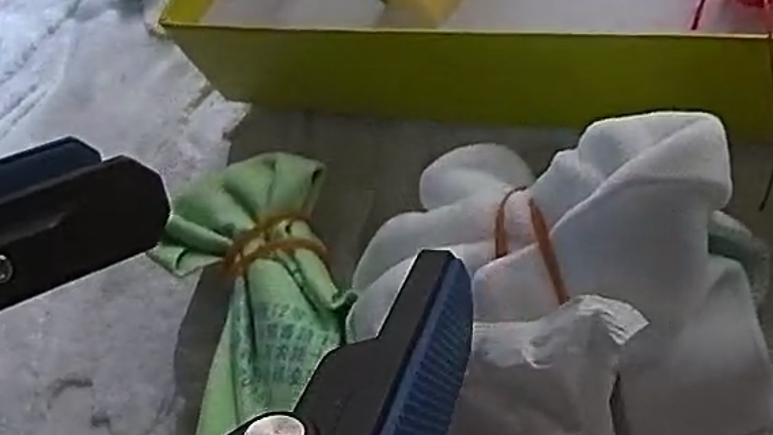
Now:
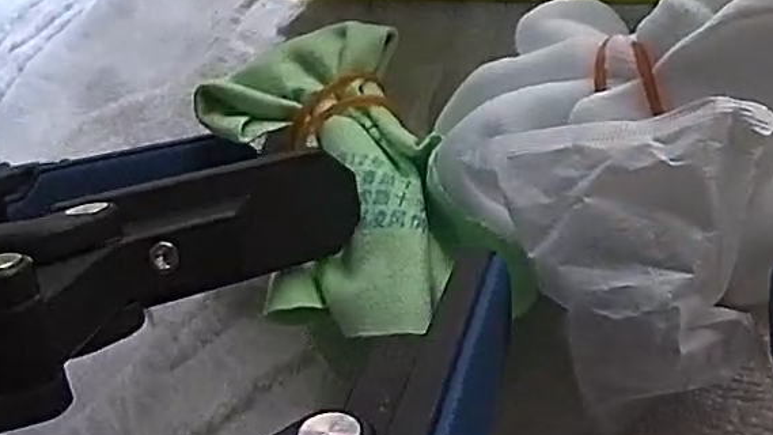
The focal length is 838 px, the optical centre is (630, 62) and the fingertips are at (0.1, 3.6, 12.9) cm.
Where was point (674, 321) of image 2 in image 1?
out of view
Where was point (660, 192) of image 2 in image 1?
[528, 390]
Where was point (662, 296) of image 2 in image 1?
out of view
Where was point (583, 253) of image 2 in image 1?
out of view
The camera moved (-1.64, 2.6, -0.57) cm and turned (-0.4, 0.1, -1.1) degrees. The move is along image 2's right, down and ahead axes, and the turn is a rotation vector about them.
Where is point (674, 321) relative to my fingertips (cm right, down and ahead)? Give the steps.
Match in image 1: out of view, so can't triangulate
Estimated depth ~ 11.0 cm
Right of the camera = (x - centre x) * depth / focal length = (674 - 630) * 11.0 / 838 = 0.6 cm
Down from the camera = (y - centre y) * depth / focal length = (321 - 62) * 11.0 / 838 = 3.4 cm
From the fingertips = (right, down, depth) - fingertips = (0.6, 3.4, 11.0) - (0.1, 3.6, 12.9) = (0.5, -0.2, -1.9) cm
If I closed now, would that point be between the fingertips? yes
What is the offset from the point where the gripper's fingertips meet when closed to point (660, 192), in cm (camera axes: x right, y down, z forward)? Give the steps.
Match in image 1: (528, 390)
Lens distortion: too large to triangulate
Estimated depth ~ 11.4 cm
Right of the camera = (x - centre x) * depth / focal length = (660 - 630) * 11.4 / 838 = 0.4 cm
Down from the camera = (y - centre y) * depth / focal length = (192 - 62) * 11.4 / 838 = 1.8 cm
From the fingertips = (right, down, depth) - fingertips = (0.4, 1.8, 11.4) - (0.1, 3.6, 12.9) = (0.3, -1.8, -1.5) cm
If I closed now, would that point be between the fingertips? no
